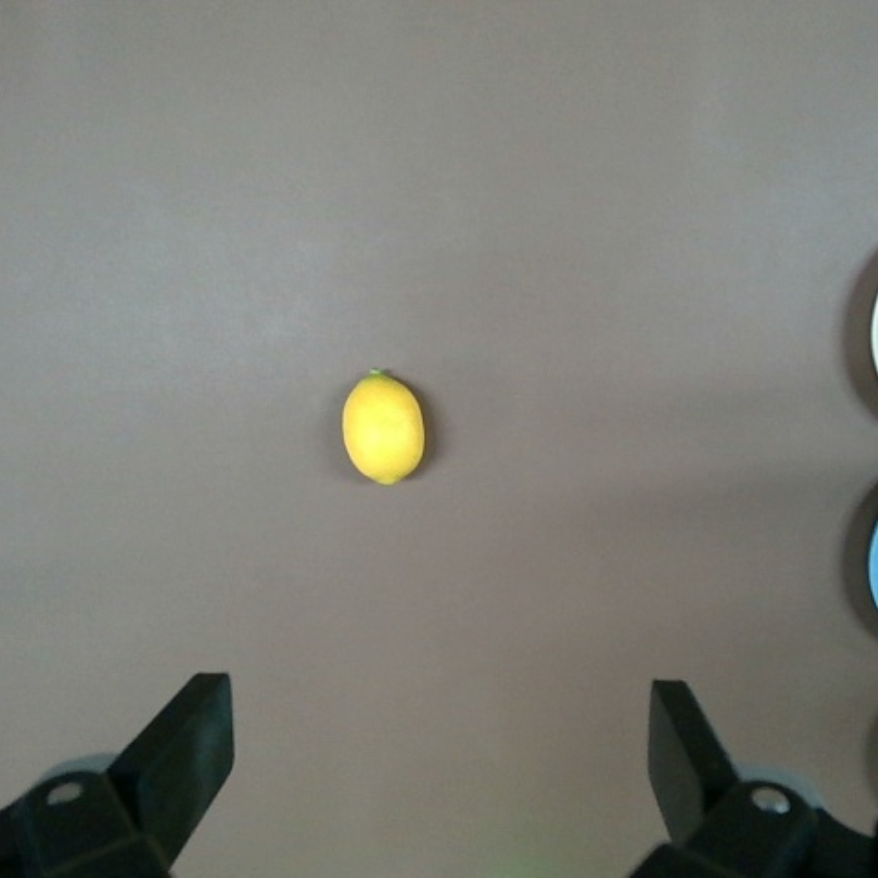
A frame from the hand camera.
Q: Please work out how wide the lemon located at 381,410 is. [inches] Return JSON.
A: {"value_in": 2.5}
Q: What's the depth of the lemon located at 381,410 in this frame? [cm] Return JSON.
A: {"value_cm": 54.2}
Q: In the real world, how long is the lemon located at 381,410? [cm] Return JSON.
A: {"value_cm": 8.8}
